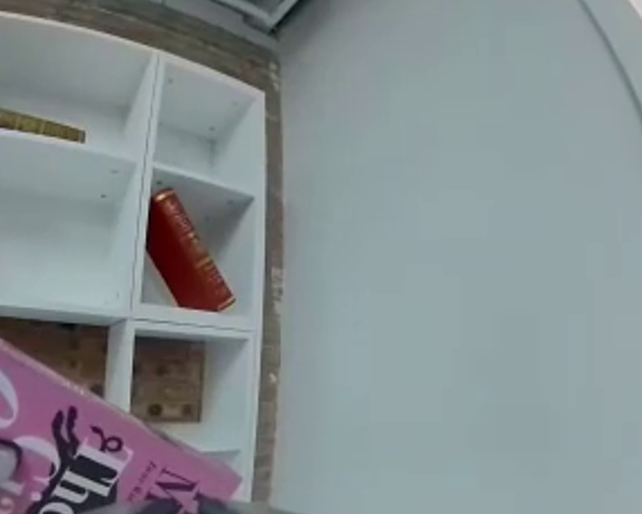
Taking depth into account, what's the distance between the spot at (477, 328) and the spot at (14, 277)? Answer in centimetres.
about 103.3cm
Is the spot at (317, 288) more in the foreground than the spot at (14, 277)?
no
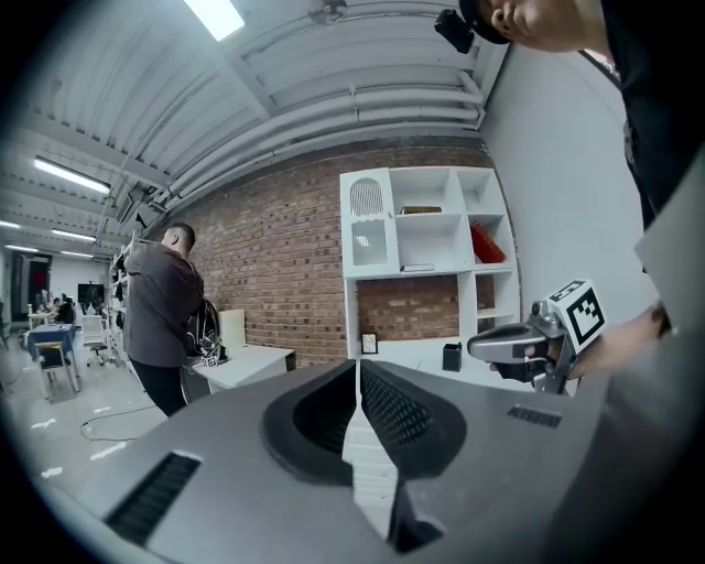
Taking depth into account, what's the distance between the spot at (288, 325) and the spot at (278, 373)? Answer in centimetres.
about 38.9cm
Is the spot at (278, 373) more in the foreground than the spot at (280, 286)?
yes
